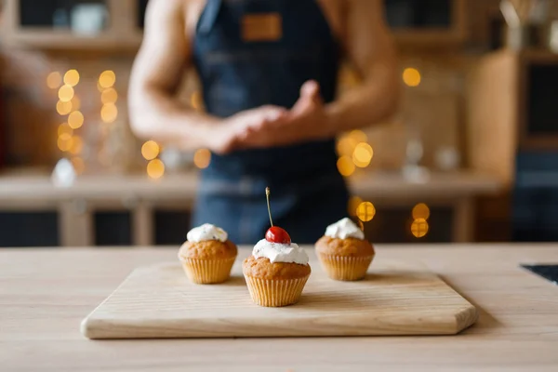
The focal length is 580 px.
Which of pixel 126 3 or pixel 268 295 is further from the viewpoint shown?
pixel 126 3

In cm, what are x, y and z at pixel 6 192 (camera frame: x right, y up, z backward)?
(-110, -3, -235)

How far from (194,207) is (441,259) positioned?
141 centimetres

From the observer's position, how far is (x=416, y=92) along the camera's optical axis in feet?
9.54

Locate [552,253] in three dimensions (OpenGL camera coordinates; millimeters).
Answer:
(566, -139, -1200)

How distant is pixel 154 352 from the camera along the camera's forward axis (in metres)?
0.67

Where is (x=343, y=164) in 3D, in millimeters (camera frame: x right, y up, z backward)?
(320, 108, -2871)

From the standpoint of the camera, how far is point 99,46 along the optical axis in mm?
2613

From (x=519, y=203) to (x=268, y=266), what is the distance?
1.95 meters

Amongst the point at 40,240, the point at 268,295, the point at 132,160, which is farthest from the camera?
the point at 132,160

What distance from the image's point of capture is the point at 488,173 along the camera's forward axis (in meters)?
2.67

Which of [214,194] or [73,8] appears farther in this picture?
[73,8]

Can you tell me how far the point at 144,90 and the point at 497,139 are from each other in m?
1.79

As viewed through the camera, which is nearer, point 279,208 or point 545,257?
point 545,257

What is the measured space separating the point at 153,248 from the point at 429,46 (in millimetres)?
2010

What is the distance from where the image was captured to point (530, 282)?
0.95 metres

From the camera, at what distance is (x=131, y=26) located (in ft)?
8.45

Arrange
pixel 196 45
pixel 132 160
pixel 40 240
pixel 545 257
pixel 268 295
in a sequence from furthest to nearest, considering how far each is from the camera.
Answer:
1. pixel 132 160
2. pixel 40 240
3. pixel 196 45
4. pixel 545 257
5. pixel 268 295

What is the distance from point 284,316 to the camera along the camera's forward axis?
2.39 ft

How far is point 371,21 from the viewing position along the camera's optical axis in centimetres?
137

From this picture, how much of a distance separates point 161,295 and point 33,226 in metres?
1.79

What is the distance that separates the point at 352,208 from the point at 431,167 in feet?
2.29

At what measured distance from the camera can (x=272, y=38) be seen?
1362mm
